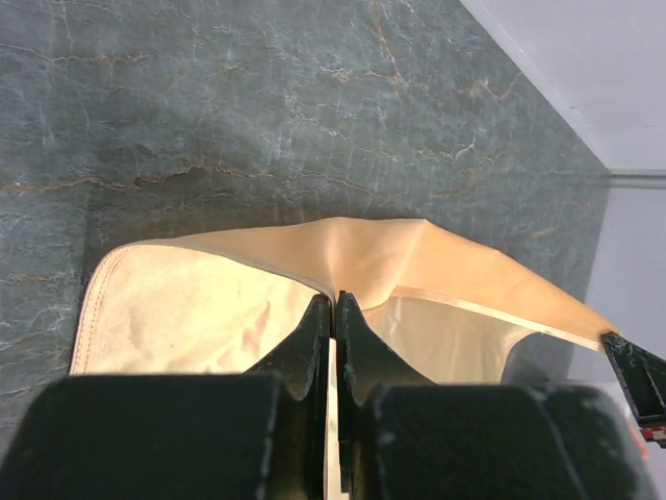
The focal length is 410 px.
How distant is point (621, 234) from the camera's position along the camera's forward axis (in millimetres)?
748

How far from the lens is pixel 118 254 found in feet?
0.678

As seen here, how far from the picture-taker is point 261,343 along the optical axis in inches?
10.72

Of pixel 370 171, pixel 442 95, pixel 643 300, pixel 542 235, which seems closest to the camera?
pixel 370 171

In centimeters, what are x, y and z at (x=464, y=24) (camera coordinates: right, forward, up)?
(11.6, 37.2, 21.0)

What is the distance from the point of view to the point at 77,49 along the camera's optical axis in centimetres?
18.4

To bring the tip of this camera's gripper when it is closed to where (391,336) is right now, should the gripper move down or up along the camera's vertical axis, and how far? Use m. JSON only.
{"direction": "down", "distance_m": 0.057}

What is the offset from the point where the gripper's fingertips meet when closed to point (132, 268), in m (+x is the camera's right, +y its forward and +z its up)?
(-0.106, 0.063, 0.010)

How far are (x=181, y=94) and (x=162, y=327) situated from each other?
5.04 inches

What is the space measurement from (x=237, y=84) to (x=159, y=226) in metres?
0.094

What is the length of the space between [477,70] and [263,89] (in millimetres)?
248

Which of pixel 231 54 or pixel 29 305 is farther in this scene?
pixel 231 54

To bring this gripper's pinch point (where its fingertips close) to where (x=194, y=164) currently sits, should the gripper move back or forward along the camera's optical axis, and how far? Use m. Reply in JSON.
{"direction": "forward", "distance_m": 0.078}

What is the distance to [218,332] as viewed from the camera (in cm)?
25.0

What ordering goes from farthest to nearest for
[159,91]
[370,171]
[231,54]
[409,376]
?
[370,171]
[231,54]
[159,91]
[409,376]

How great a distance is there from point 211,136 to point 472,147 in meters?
0.280

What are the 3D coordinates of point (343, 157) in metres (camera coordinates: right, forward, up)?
(0.004, 0.301, 0.069)

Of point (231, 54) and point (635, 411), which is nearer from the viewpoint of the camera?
point (231, 54)

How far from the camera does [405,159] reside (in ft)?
1.137

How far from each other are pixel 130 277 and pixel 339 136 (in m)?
0.167

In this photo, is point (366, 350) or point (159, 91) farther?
point (159, 91)

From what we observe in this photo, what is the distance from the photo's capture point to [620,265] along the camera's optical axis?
0.740 metres

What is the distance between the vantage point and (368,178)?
12.63 inches

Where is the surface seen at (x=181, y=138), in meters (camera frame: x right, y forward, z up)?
(-0.086, 0.221, 0.062)

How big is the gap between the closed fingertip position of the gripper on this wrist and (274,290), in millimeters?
129

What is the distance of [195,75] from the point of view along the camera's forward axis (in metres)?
0.220
